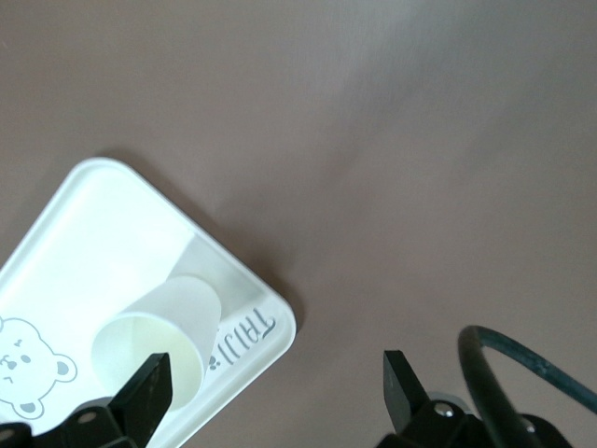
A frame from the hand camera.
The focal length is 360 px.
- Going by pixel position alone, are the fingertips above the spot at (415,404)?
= yes
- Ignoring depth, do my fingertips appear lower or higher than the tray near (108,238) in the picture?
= lower
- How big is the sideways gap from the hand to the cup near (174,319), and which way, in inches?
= left 2.7
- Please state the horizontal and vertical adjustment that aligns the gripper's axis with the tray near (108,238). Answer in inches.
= left 5.7, up 1.3
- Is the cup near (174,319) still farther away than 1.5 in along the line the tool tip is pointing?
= yes
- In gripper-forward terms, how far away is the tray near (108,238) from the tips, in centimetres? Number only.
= 13.6
